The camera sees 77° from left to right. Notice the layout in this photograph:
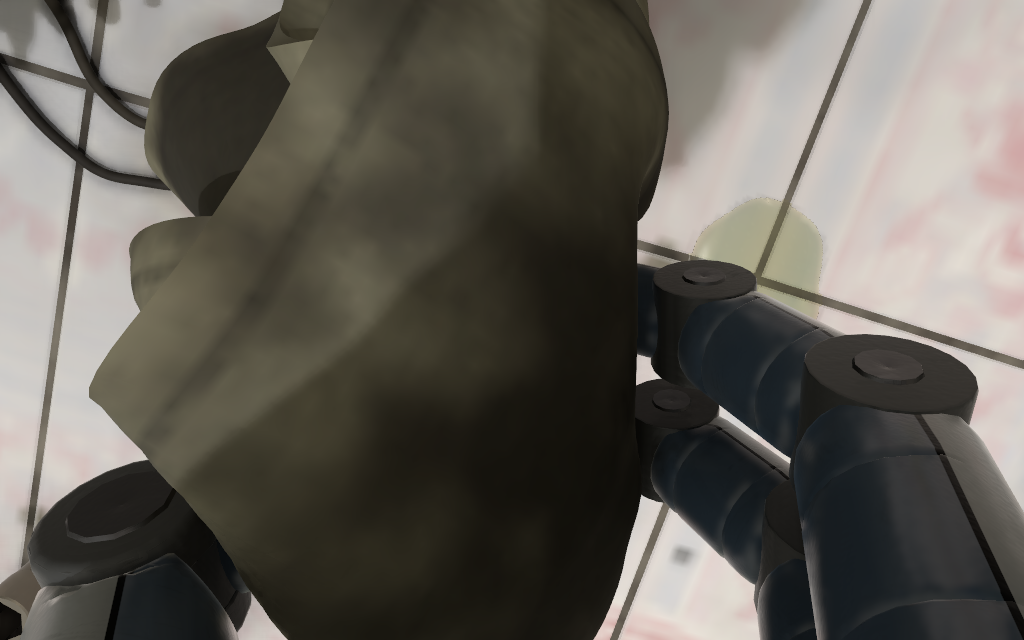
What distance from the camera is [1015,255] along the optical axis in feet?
0.965

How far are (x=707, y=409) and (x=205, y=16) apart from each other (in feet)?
0.877

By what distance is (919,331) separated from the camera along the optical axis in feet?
0.996

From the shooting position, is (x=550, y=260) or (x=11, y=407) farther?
(x=11, y=407)

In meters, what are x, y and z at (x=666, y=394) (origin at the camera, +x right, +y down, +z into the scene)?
(0.027, 0.013, 0.115)

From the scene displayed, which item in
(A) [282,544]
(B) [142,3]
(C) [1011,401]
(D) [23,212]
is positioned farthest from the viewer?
(C) [1011,401]

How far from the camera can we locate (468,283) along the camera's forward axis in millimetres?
77

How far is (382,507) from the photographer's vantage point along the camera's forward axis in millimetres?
73

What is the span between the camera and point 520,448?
8.0cm

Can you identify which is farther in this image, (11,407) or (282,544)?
(11,407)

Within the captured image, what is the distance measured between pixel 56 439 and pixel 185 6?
21.3 centimetres

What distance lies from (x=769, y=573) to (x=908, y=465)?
3.5 centimetres

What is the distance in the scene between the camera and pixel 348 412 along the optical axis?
7.2 cm

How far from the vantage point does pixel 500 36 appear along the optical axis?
82mm

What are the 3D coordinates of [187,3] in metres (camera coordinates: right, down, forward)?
(-0.134, -0.131, 0.269)

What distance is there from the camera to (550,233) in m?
0.080

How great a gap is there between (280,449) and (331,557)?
0.043 ft

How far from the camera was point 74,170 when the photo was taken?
0.940ft

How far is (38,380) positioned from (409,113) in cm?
32.1

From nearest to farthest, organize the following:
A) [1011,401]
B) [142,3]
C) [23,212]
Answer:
[142,3] < [23,212] < [1011,401]

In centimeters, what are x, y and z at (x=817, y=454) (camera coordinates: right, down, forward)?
(3.2, 1.4, 6.8)

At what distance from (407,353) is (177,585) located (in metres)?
0.034

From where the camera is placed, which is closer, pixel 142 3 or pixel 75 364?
pixel 142 3
